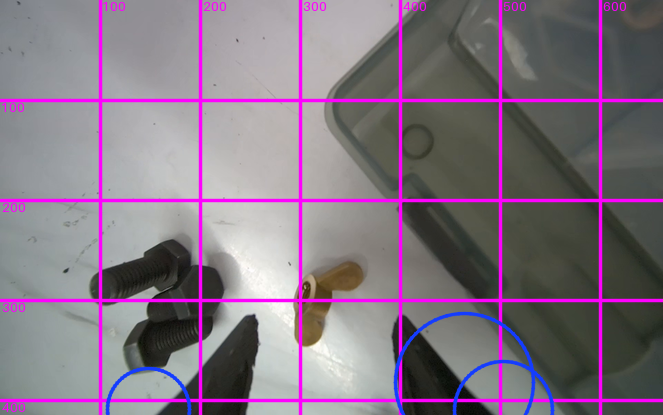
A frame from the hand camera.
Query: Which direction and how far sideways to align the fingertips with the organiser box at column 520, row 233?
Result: 86 mm right
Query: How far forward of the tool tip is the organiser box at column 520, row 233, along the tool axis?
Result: ~25 mm
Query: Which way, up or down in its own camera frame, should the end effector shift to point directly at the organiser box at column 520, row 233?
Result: Up
